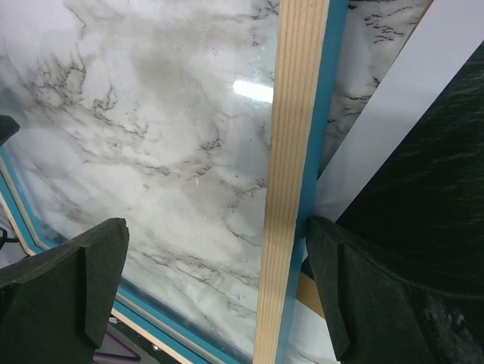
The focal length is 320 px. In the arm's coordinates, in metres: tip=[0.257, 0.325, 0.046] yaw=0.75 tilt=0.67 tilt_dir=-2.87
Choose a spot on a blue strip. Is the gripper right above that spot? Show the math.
Blue strip: pixel (338, 6)
Going straight down, the gripper lands at: (250, 194)
Gap right in the image ≈ 0.035 m
Gap up in the image ≈ 0.090 m
Image right, in the arm's axes = (cos(yaw), sin(yaw)) = (cos(0.75), sin(0.75)) = (0.732, 0.682)
Image up, in the arm's axes = (-sin(yaw), cos(yaw)) = (-0.682, 0.732)
Move = gap right · image right + gap up · image up = 0.035 · (0.732, 0.682) + 0.090 · (-0.682, 0.732) = (-0.036, 0.090) m
Goal = tip + move = (0.257, 0.325) + (-0.036, 0.090) = (0.221, 0.415) m
Length of the move = √((-0.036)² + 0.090²) = 0.097 m
Lined up (within 0.02 m)? 0.097 ≥ 0.02, so no
